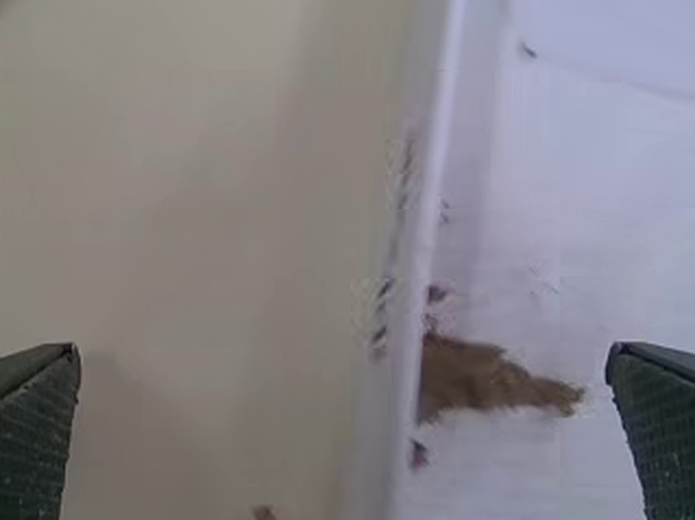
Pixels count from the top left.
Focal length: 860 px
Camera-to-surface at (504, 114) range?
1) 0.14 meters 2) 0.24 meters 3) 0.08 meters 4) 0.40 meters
1)
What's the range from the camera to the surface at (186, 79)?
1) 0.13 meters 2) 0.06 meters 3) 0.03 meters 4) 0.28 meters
1)
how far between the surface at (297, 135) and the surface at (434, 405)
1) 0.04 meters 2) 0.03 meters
1)
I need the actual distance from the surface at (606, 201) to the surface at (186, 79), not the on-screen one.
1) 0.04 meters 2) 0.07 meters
2)
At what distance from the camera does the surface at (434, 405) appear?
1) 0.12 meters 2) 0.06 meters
1)
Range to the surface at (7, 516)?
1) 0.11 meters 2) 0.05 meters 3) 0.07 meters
3)
